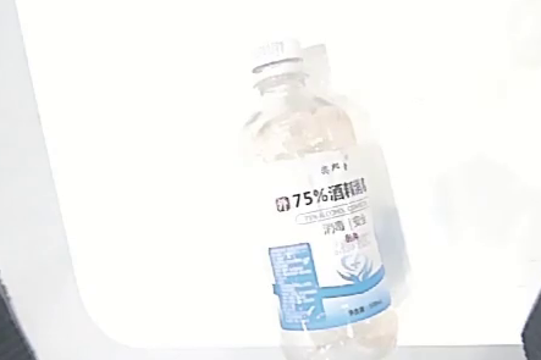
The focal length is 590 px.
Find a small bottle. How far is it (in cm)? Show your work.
Location: (326, 266)
Edges: (262, 214), (369, 196)
Apparent span = sqrt((369 - 262)^2 + (214 - 196)^2) = 109 px
Real span ≈ 5.7 cm
Distance = focal length * real span / apparent span = 590 * 5.7 / 109 = 30.9 cm
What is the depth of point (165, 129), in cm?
39.5
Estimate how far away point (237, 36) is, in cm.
36.2
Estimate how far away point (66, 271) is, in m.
1.268
